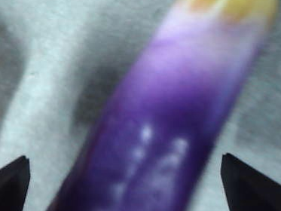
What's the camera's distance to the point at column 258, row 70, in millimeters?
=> It's roughly 131mm from the lens.
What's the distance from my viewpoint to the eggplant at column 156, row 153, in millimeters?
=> It's 104mm away.
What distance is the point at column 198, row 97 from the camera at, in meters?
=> The depth is 0.105m.
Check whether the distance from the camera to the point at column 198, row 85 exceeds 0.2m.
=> no
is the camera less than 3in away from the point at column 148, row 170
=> no
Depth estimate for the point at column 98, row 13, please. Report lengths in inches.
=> I'd estimate 5.2in.
